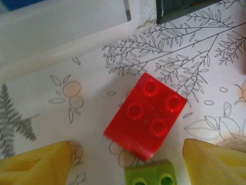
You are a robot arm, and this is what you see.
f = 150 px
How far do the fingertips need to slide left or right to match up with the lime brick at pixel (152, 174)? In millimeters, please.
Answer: Right by 15 mm
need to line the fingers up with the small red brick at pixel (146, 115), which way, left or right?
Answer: Right
